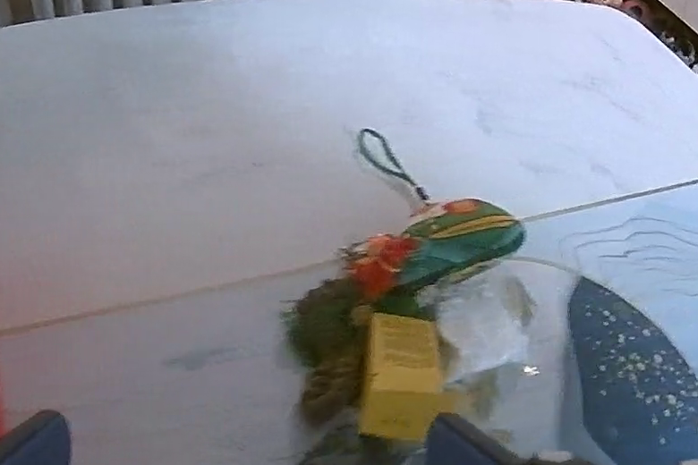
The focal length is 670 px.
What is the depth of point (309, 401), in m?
0.326
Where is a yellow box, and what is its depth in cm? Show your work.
Position in the image: (403, 397)
Edge pixels: (365, 373), (442, 382)
Span in the image = √((442 − 365)² + (382 − 373)²) = 78 px
Actual span ≈ 3.3 cm
Distance = focal length × actual span ÷ span in the image = 670 × 3.3 ÷ 78 = 28.3 cm
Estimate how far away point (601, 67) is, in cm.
56.9
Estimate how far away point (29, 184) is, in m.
0.415
